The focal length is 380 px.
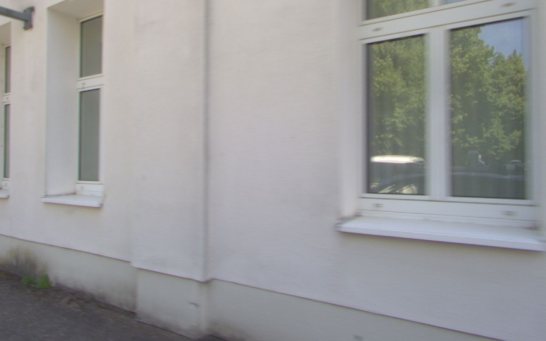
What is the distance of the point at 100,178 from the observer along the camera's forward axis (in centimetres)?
461

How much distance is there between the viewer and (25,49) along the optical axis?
4.80 meters

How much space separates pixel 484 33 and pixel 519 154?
3.01ft

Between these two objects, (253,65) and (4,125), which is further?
(4,125)

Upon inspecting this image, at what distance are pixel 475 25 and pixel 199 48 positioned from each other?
206cm

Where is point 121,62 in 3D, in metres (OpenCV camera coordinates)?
(-1.56, -1.07, 3.83)

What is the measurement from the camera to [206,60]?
123 inches

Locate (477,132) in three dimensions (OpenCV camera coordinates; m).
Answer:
(1.46, -0.26, 2.77)

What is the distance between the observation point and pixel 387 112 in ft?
11.0

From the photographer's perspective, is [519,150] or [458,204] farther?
[519,150]

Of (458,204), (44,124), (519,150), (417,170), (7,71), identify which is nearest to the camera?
(458,204)

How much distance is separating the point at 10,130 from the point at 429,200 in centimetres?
514

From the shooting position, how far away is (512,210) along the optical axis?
2487 mm

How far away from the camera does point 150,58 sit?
3458 mm

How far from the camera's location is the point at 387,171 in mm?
3348

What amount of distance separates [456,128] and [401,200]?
62cm

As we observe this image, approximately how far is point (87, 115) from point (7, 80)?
79.0 inches

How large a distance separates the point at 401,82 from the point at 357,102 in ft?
2.10

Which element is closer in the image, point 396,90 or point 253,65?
point 253,65

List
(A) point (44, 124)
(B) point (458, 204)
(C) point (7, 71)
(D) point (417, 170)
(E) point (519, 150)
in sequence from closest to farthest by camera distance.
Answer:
(B) point (458, 204)
(E) point (519, 150)
(D) point (417, 170)
(A) point (44, 124)
(C) point (7, 71)

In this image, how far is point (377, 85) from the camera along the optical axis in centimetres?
336

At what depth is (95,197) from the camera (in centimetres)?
461

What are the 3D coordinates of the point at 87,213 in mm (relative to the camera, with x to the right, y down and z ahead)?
(-2028, 449, 4111)
